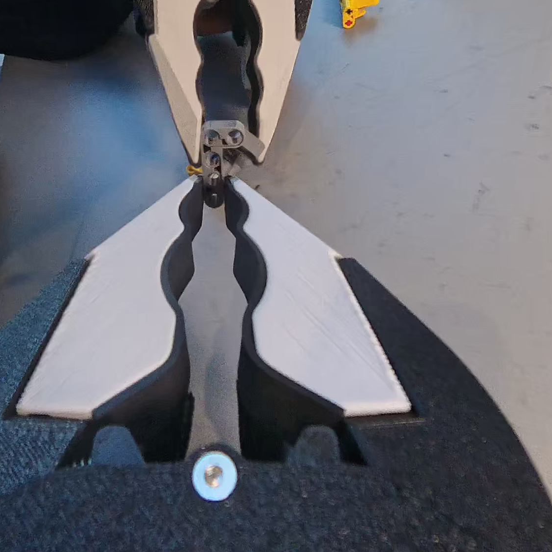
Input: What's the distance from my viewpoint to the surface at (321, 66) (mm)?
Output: 248 mm.
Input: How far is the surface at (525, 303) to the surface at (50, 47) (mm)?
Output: 373 mm.
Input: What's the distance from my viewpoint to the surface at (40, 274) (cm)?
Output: 22.1 cm.
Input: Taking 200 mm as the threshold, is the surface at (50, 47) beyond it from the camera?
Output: Yes.
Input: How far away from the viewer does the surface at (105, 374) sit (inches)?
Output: 2.7 in.
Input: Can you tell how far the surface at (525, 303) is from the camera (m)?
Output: 0.181 m.
